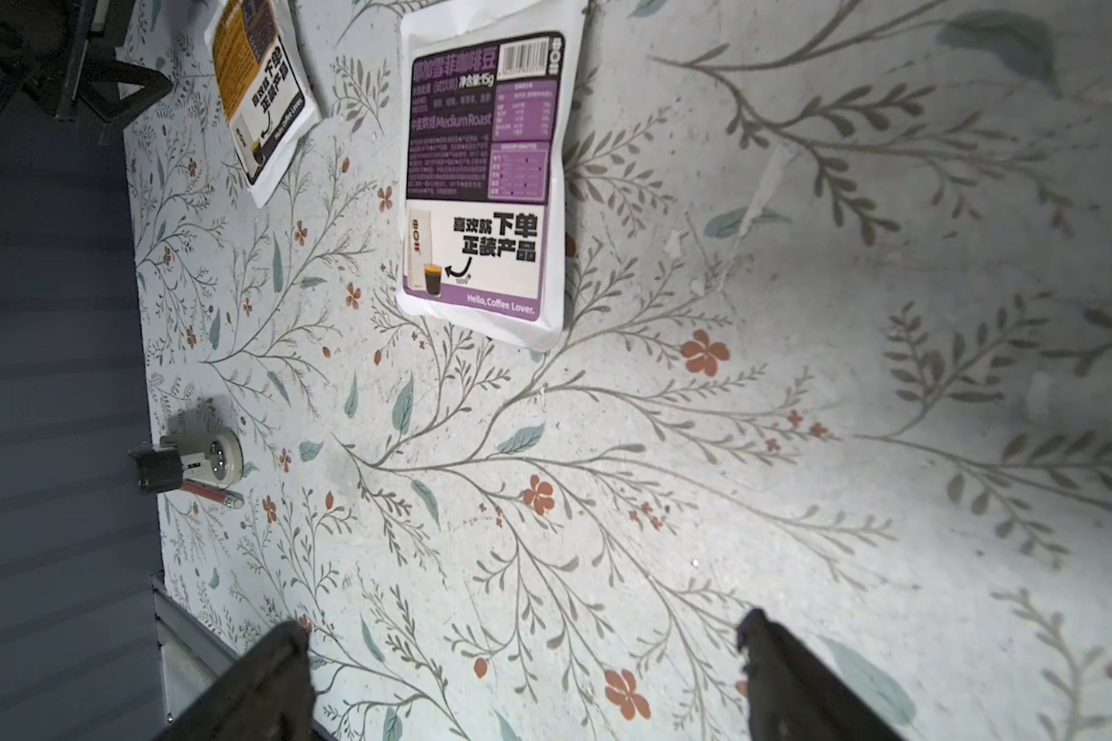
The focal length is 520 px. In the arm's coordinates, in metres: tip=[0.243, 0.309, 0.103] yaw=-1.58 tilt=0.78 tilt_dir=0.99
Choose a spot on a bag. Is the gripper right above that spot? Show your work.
Bag: pixel (491, 46)
Spot straight below the gripper: (722, 505)
Gap right in the picture ~ -0.086 m
Gap up in the picture ~ 0.150 m
Picture right, in the arm's axes = (cos(yaw), sin(yaw)) = (cos(-1.58), sin(-1.58)) = (-0.009, -1.000)
Picture up, in the arm's axes = (-sin(yaw), cos(yaw)) = (1.000, -0.009)
Move = gap right * picture right + gap up * picture up = -0.086 * (-0.009, -1.000) + 0.150 * (1.000, -0.009) = (0.151, 0.085) m
Target = tip + move = (0.243, 0.309) + (0.151, 0.085) = (0.394, 0.394) m
Distance to move = sqrt(0.151**2 + 0.085**2) = 0.173 m
Lined up (within 0.02 m)? 0.173 >= 0.02, so no
